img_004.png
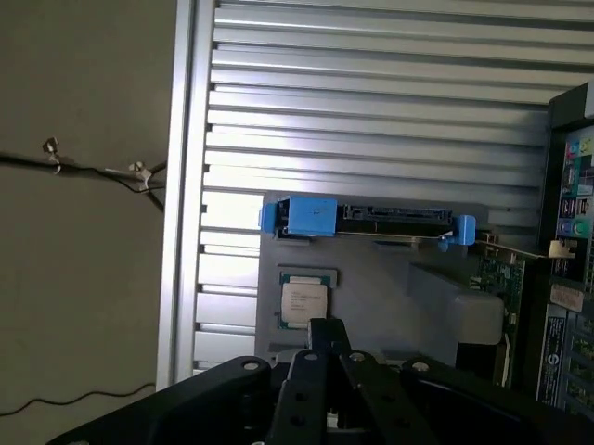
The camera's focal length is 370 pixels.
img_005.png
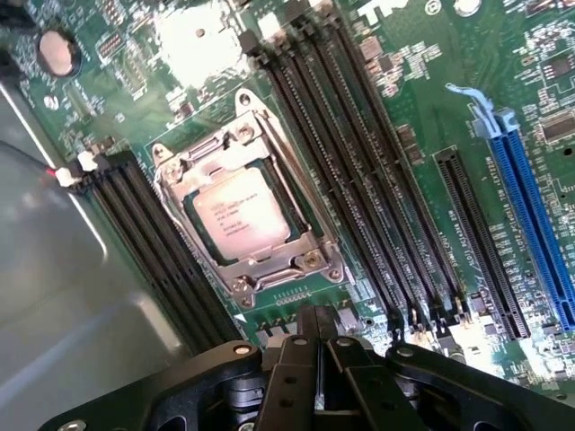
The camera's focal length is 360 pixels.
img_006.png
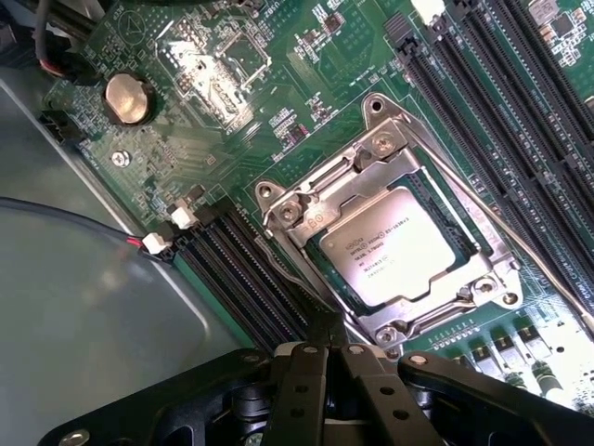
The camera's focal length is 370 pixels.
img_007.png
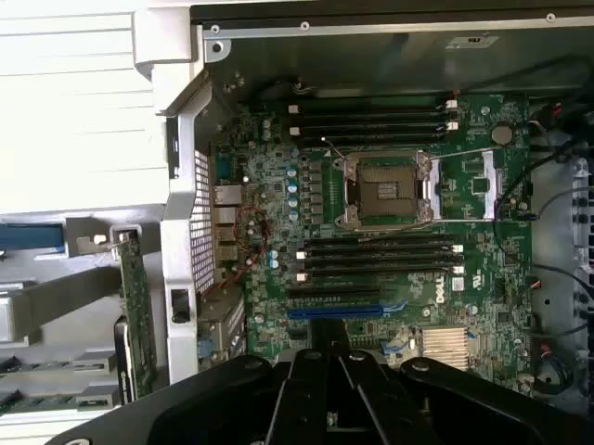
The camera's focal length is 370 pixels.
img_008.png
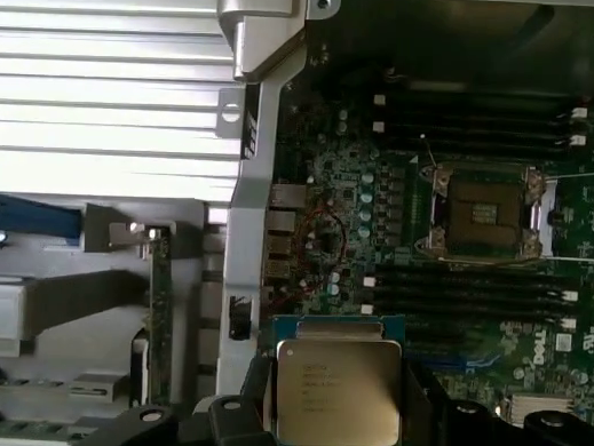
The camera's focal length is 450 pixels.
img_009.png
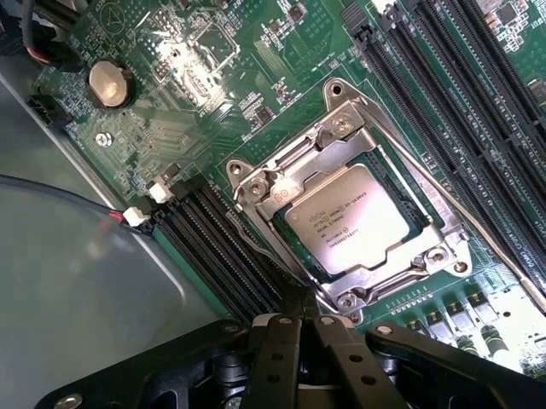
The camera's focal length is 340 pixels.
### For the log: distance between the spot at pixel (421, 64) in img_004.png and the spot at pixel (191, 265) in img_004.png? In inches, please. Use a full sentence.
The actual distance between the spot at pixel (421, 64) in img_004.png and the spot at pixel (191, 265) in img_004.png is close to 11.7 inches.

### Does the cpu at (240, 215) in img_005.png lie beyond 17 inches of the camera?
no

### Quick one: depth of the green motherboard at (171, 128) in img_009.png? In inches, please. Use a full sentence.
The green motherboard at (171, 128) in img_009.png lies at roughly 6.2 inches from the camera.

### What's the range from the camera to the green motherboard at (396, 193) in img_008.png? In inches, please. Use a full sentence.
The green motherboard at (396, 193) in img_008.png has a depth from the camera of 13.7 inches.

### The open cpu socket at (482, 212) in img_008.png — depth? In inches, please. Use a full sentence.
The camera sees the open cpu socket at (482, 212) in img_008.png at a depth of 13.6 inches.

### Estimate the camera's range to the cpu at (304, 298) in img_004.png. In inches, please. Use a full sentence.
The camera is separated from the cpu at (304, 298) in img_004.png by 13.3 inches.

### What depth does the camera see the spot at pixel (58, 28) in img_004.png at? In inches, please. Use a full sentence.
The depth of the spot at pixel (58, 28) in img_004.png is 46.7 inches.

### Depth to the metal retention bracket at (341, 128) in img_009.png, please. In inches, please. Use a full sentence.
The estimated depth of the metal retention bracket at (341, 128) in img_009.png from the camera is 5.3 inches.

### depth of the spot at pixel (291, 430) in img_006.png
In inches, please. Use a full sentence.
In camera coordinates, the spot at pixel (291, 430) in img_006.png has a depth of 2.8 inches.

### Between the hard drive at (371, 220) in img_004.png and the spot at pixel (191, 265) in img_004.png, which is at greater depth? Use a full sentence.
Checking the hard drive at (371, 220) in img_004.png against the spot at pixel (191, 265) in img_004.png, the farther from the camera turns out to be the spot at pixel (191, 265) in img_004.png.

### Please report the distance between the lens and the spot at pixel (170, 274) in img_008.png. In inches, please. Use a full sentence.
The estimated depth of the spot at pixel (170, 274) in img_008.png from the camera is 13.2 inches.

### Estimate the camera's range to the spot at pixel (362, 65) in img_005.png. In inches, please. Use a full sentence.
Seen from the camera, the spot at pixel (362, 65) in img_005.png lies at a depth of 5.5 inches.

